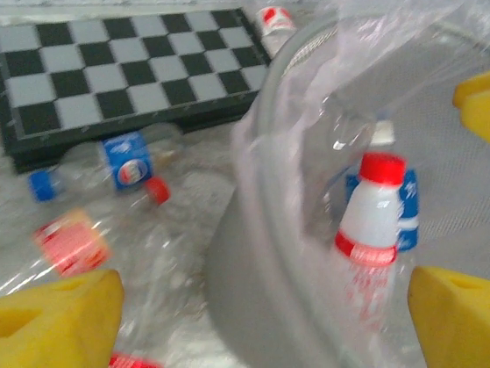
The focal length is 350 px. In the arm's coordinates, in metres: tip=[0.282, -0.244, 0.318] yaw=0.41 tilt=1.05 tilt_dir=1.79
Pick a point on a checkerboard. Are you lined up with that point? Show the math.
Checkerboard: pixel (115, 69)
Going straight down, the gripper lands at: (166, 351)
Offset right in the image ≈ -0.113 m
Offset up in the image ≈ 0.300 m
Image right, in the arm's axes = (cos(yaw), sin(yaw)) = (cos(0.41), sin(0.41)) = (0.917, 0.399)
Image up, in the arm's axes = (-sin(yaw), cos(yaw)) = (-0.399, 0.917)
Move = offset right * image right + offset up * image up = -0.113 * (0.917, 0.399) + 0.300 * (-0.399, 0.917) = (-0.223, 0.230) m
Goal = tip + move = (0.282, -0.244) + (-0.223, 0.230) = (0.059, -0.014) m
Length of the move = sqrt((-0.223)^2 + 0.230^2) = 0.320 m
Lined up (within 0.02 m)? 0.320 >= 0.02, so no
